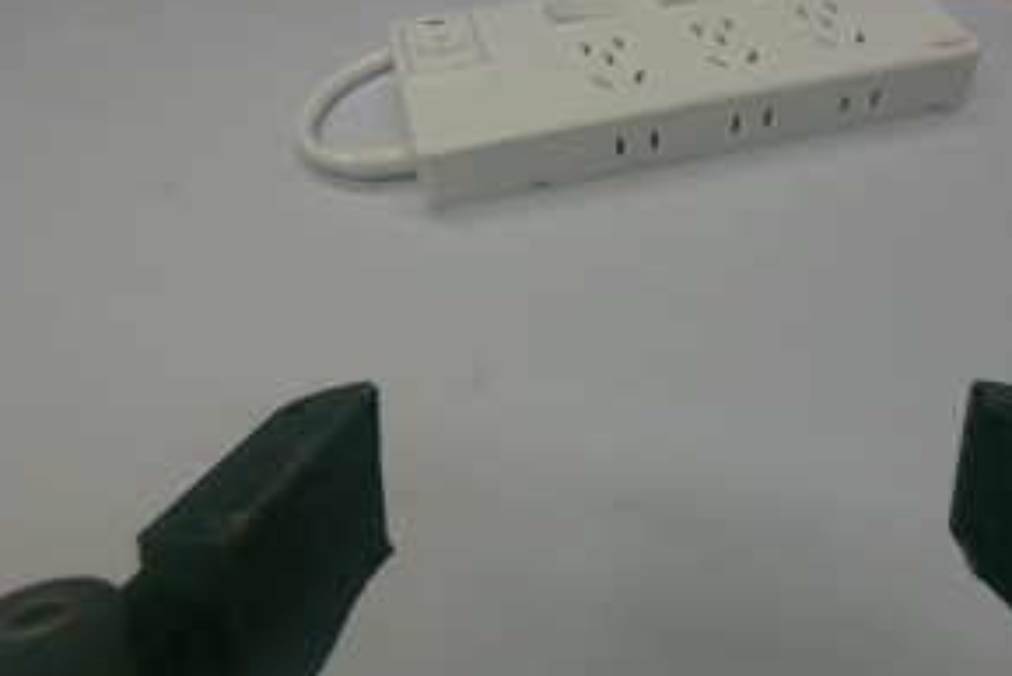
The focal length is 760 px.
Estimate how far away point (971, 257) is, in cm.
25.1
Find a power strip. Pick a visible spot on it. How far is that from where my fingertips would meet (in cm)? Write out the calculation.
Where the fingertips would meet: at (657, 421), depth ≈ 11.2 cm
Power strip: at (586, 85), depth ≈ 27.0 cm
Ahead = object depth - fingertip depth = 27.0 - 11.2 = 15.8 cm
Right of the fingertips ≈ -1.3 cm
Down from the fingertips ≈ -11.0 cm
Total distance = √(ahead² + right² + down²) = √(15.8² + (-1.3)² + (-11.0)²) = 19.3 cm
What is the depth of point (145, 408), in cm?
22.0
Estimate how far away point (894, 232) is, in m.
0.259
